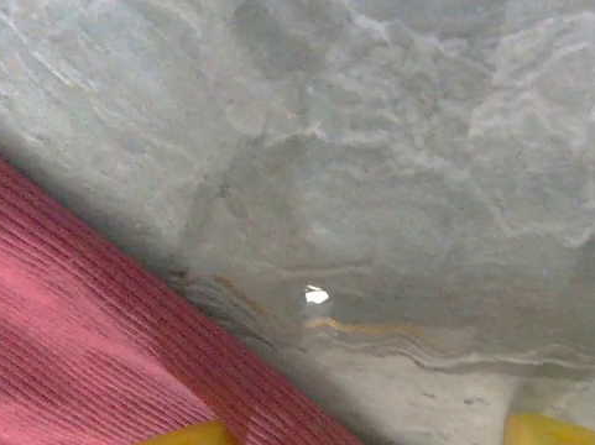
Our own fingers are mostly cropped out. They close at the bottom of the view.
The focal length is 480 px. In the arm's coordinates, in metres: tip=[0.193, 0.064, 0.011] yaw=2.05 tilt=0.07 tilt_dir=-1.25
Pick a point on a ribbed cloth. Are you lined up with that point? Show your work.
Ribbed cloth: pixel (94, 361)
Going straight down, the gripper lands at: (372, 440)
Gap right in the picture ≈ -0.048 m
Gap up in the picture ≈ 0.020 m
Picture right, in the arm's axes = (cos(yaw), sin(yaw)) = (cos(2.05), sin(2.05)) = (-0.461, 0.887)
Picture up, in the arm's axes = (-sin(yaw), cos(yaw)) = (-0.887, -0.461)
Move = gap right × picture right + gap up × picture up = -0.048 × (-0.461, 0.887) + 0.020 × (-0.887, -0.461) = (0.004, -0.052) m
New position = tip + move = (0.193, 0.064) + (0.004, -0.052) = (0.197, 0.012) m
Distance to move = √(0.004² + (-0.052)²) = 0.052 m
Lined up (within 0.02 m)? 0.052 ≥ 0.02, so no
